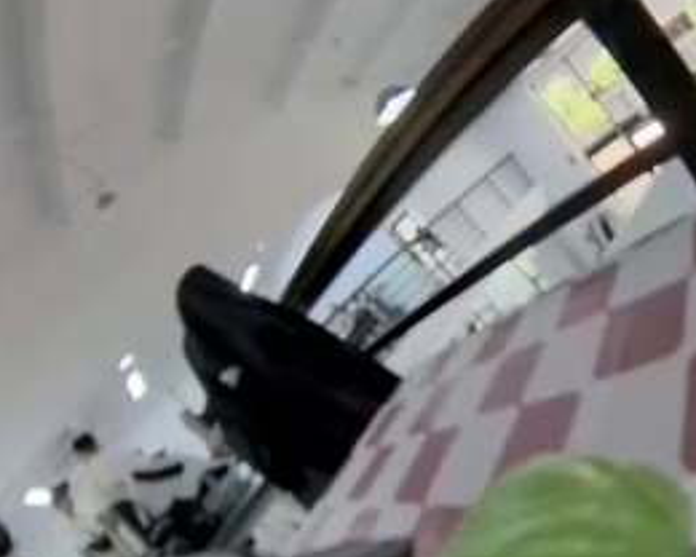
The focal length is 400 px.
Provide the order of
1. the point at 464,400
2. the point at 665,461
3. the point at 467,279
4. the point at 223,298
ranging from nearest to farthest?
the point at 665,461
the point at 464,400
the point at 467,279
the point at 223,298

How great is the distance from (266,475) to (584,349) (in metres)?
0.794

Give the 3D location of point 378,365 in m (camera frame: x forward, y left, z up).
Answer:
(0.782, -0.055, -0.167)

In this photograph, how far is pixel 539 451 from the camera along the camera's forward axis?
0.209 metres

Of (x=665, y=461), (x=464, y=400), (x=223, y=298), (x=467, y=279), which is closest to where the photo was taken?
(x=665, y=461)

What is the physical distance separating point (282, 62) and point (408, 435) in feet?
17.239

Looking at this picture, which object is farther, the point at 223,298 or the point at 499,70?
the point at 223,298

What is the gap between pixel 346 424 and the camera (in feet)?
2.099

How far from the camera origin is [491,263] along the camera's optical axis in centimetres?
59.5

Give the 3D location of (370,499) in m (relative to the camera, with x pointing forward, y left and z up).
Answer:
(0.381, -0.011, -0.223)

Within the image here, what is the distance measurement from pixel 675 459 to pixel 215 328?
66.6 centimetres

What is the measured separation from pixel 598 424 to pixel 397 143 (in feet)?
1.501

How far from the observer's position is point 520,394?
11.22 inches

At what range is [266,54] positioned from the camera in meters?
4.612

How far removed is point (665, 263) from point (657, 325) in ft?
0.266

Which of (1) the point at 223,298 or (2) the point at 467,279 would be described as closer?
(2) the point at 467,279

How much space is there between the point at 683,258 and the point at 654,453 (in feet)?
0.580

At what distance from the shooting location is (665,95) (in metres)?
0.301

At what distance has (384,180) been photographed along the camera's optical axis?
598mm

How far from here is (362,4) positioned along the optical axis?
464.9 cm

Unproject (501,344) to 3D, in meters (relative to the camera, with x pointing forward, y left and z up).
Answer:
(0.406, -0.162, -0.069)

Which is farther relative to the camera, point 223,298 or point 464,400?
point 223,298

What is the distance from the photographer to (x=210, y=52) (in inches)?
161.86
